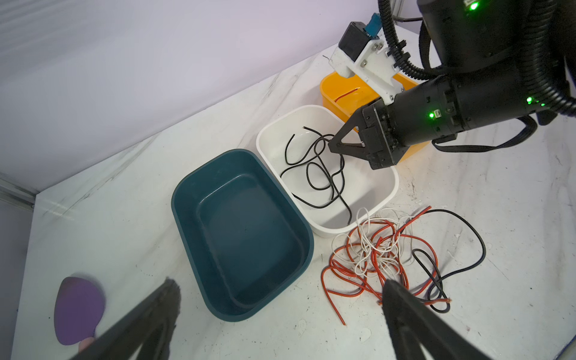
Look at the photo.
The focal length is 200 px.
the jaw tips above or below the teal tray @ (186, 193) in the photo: Below.
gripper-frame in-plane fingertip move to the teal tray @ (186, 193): Left by 17.1 centimetres, down by 10.3 centimetres.
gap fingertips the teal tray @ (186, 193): 32.7 centimetres.
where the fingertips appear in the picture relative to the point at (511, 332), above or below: Above.
